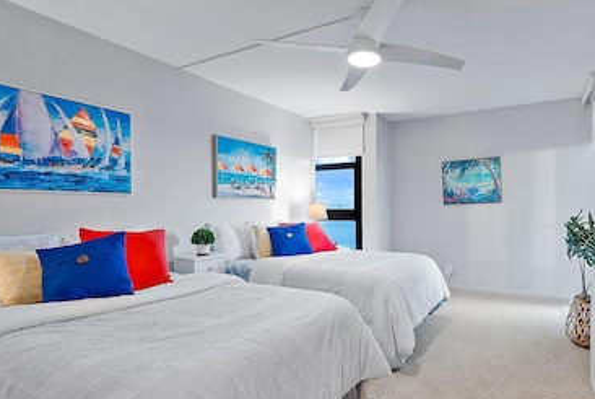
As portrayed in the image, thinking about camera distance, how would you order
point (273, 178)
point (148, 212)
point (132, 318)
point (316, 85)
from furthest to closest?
point (273, 178), point (316, 85), point (148, 212), point (132, 318)

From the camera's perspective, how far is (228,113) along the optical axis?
14.8 ft

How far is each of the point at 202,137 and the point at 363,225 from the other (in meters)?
2.53

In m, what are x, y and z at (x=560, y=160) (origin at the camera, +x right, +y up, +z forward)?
(3.30, 0.48, 4.72)

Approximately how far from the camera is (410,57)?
8.64ft

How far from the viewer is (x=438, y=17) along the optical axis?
8.98 ft

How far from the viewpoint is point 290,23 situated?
291 cm

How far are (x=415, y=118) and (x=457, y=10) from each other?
128 inches

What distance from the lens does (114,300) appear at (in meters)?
2.19

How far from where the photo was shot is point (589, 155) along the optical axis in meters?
4.53

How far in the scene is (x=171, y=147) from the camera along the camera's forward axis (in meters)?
3.85

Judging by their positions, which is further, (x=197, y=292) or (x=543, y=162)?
(x=543, y=162)

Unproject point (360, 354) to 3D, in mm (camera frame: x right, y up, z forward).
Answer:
(354, -852, 2130)

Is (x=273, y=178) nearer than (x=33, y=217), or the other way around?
(x=33, y=217)

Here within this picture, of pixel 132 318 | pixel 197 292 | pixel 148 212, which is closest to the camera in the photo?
pixel 132 318

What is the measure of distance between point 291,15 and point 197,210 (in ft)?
6.93

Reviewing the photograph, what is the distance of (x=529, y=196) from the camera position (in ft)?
16.2

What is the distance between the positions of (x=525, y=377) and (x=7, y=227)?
3619mm

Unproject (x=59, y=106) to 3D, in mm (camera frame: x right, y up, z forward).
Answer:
(-1635, 635, 2999)

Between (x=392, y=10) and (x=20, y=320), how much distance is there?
7.61ft

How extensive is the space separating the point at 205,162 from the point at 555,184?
420 centimetres

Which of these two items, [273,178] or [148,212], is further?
[273,178]

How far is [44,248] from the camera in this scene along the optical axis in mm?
2579
